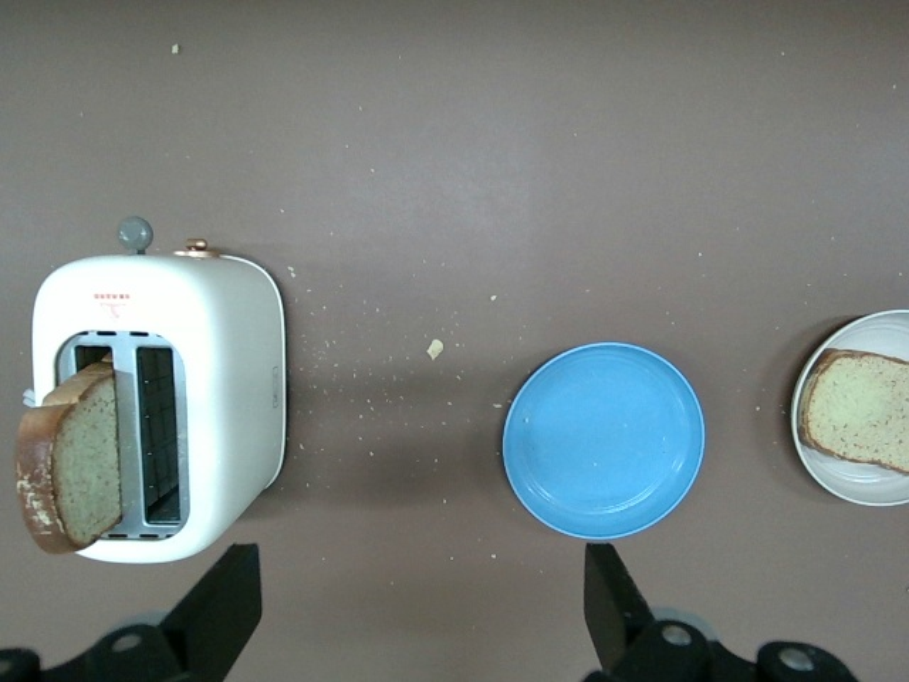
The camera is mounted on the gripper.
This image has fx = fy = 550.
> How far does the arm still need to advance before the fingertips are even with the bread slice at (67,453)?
roughly 16.1 cm
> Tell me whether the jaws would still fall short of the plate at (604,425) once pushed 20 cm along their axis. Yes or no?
yes
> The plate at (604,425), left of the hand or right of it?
right
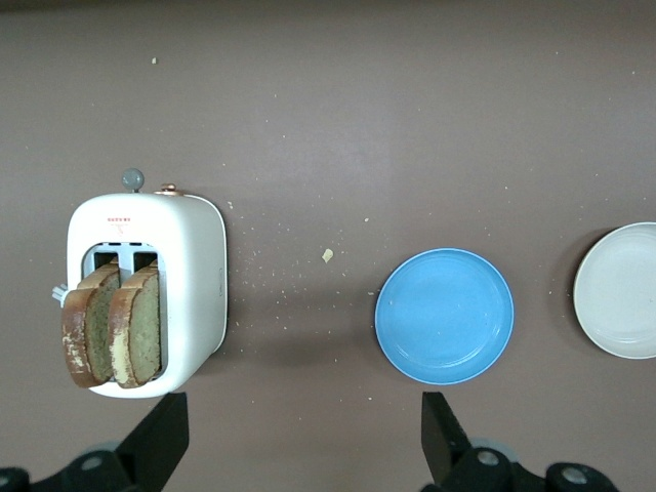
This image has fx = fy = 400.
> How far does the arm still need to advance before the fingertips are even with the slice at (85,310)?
roughly 18.6 cm
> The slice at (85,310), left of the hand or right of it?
left
